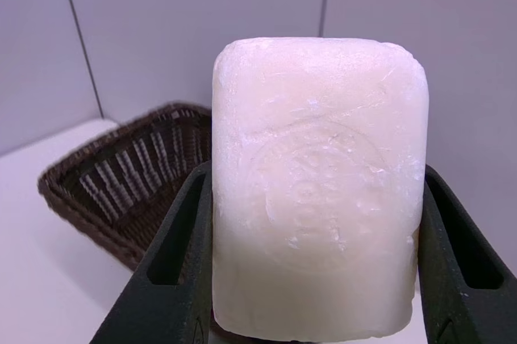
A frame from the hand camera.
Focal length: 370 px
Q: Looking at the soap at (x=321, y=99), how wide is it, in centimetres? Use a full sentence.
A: To fit around the soap at (x=321, y=99), the fingers should spread 6.2 cm.
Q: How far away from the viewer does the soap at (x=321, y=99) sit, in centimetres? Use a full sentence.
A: From the lens, the soap at (x=321, y=99) is about 10.3 cm away.
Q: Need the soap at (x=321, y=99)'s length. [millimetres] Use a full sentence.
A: End to end, the soap at (x=321, y=99) spans about 90 mm.
